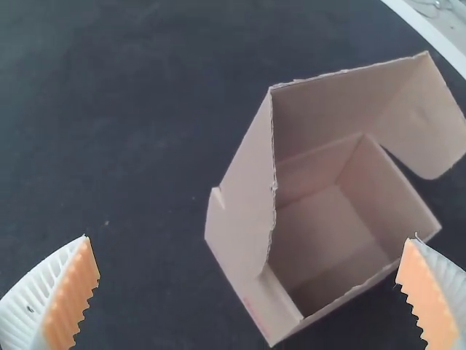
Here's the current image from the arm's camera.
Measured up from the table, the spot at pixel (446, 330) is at 267 mm.
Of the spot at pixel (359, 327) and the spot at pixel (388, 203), the spot at pixel (359, 327) is lower.
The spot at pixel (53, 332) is 249 mm above the table.
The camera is 349 mm above the table.
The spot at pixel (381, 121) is 116 mm above the table.
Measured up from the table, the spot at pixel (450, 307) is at 269 mm.
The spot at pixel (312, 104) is 173 mm above the table.
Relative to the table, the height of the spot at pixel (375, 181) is 57 mm.
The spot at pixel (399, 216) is 55 mm above the table.
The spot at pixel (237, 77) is 0 mm above the table.
